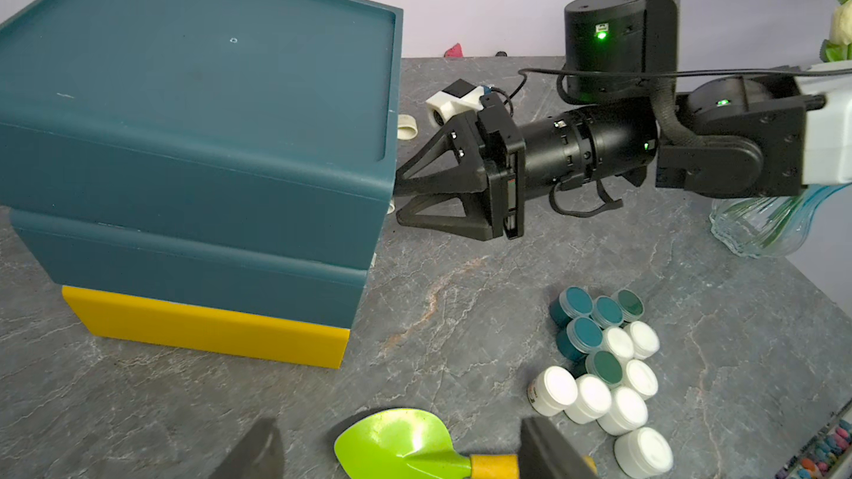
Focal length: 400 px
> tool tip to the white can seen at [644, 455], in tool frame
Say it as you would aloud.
right: eight inches, then down: nine inches, then forward: six inches
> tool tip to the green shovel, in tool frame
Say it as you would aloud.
right: zero inches, then down: nine inches, then forward: six inches
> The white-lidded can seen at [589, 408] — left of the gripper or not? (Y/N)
N
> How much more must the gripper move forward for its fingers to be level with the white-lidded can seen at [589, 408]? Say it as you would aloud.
seven inches
